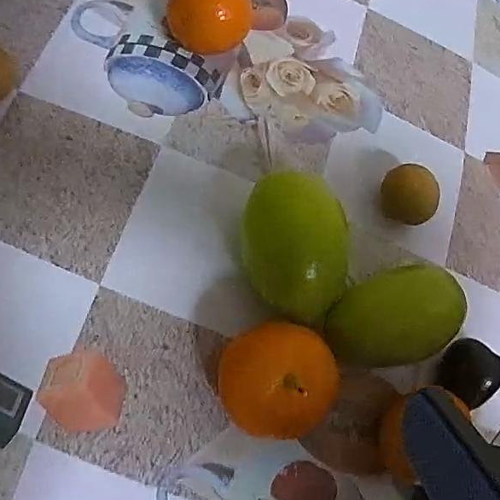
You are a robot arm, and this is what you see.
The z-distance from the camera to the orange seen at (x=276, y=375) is 0.155 metres.
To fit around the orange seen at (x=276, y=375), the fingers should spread 0.038 metres.
